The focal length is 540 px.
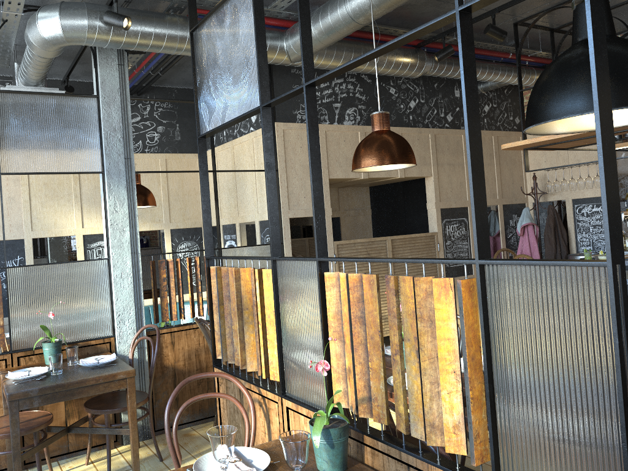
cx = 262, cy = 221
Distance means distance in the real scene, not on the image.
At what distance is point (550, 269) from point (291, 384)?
1.30m

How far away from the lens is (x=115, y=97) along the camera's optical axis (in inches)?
165

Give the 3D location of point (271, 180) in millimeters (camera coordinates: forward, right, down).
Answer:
(2356, 40, -179)

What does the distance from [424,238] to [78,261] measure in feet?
11.6

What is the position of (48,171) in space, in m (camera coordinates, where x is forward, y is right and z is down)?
(3.99, -1.59, -0.37)

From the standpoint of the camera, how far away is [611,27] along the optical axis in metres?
1.99

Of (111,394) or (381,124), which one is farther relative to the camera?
(111,394)

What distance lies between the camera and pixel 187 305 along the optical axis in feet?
19.6

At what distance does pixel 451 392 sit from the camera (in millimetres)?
1534

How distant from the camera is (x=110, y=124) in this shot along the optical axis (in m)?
4.17

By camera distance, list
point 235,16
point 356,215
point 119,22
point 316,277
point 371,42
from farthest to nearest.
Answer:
point 356,215 → point 371,42 → point 119,22 → point 235,16 → point 316,277

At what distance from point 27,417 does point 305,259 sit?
8.07ft

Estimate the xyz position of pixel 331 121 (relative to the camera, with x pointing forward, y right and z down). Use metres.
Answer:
(5.25, 0.67, -0.97)

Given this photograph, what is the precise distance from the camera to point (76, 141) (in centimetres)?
410

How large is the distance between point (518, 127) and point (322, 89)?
2.93m

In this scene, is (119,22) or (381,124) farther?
(119,22)

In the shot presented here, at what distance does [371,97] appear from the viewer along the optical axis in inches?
217

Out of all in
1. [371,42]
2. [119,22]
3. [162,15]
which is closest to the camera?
[119,22]

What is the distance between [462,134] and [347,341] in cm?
483

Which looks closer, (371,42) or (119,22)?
(119,22)

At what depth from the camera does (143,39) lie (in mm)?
3754

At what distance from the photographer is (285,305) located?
90.3 inches

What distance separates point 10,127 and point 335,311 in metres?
2.98
